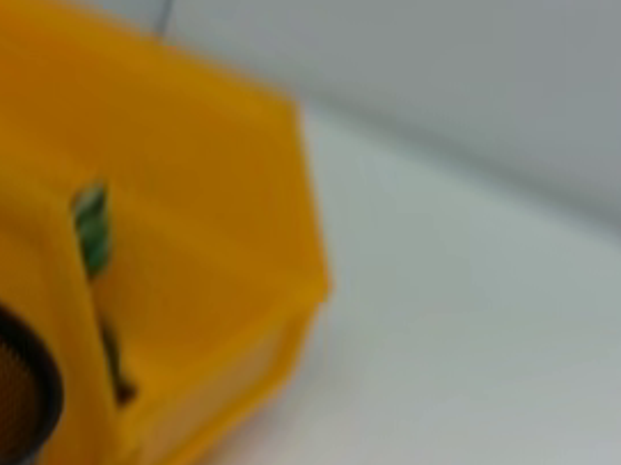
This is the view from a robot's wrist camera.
> hey which is further back, the spot at 452,159 or the spot at 120,62
A. the spot at 452,159
B. the spot at 120,62
A
> Does the camera see the spot at 555,436 at a greater distance than the spot at 587,111?
A. No
B. Yes
A
> does the camera sit more than 60 centimeters from the spot at 590,243
A. Yes
B. No
A
> Give the depth of the spot at 150,136 relative to the camera.
A. 94 centimeters
B. 50 centimeters
C. 27 centimeters
D. 14 centimeters
B
> Find the distance between the spot at 138,248 and the camera.
A. 27 centimeters
B. 98 centimeters
C. 51 centimeters
C
